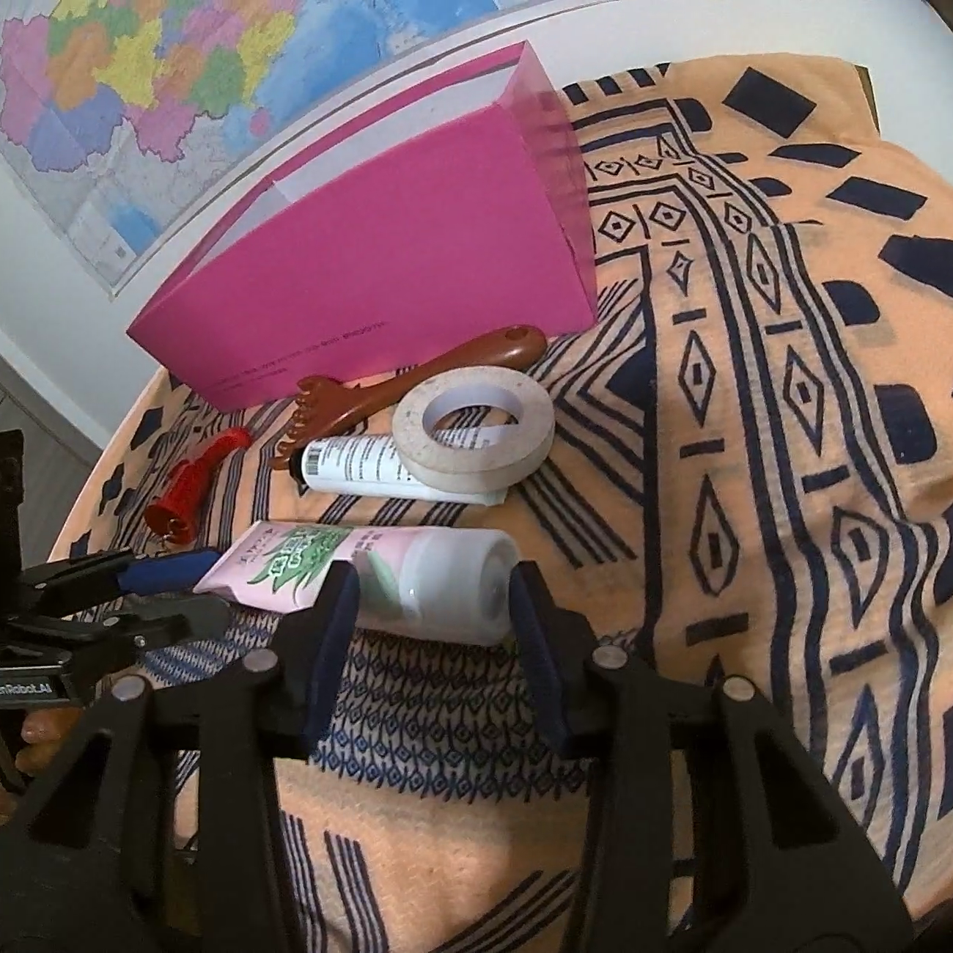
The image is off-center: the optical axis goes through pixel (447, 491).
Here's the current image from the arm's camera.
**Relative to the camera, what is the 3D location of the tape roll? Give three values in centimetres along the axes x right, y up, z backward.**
(2.0, -0.2, -14.5)

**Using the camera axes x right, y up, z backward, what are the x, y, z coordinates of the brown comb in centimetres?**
(-5.3, 2.7, -23.0)

